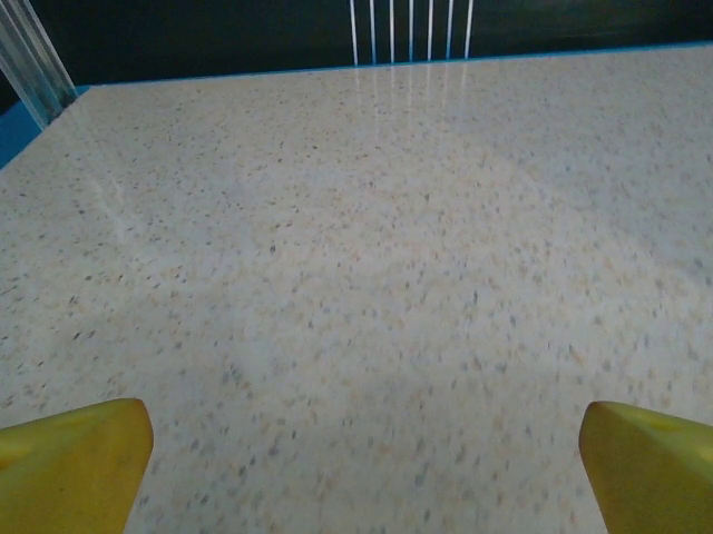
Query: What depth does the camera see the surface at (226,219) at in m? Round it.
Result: 0.26 metres
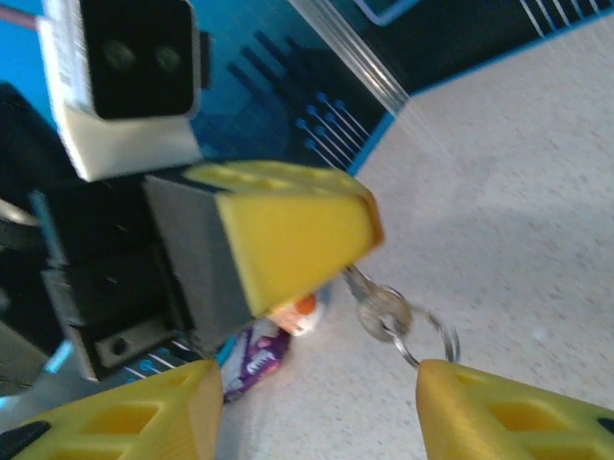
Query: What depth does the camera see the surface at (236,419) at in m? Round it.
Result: 0.50 metres
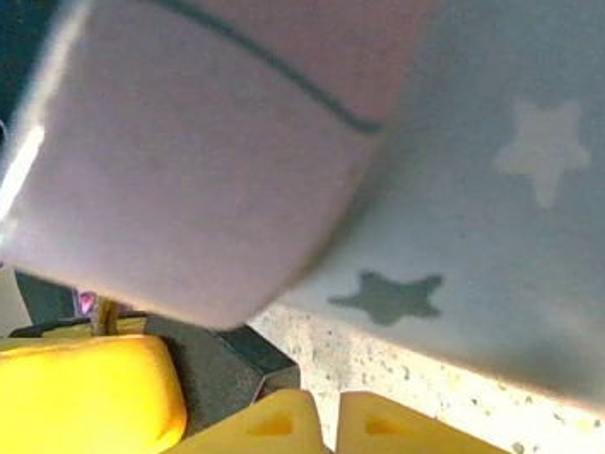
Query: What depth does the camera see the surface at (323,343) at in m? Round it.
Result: 0.25 metres
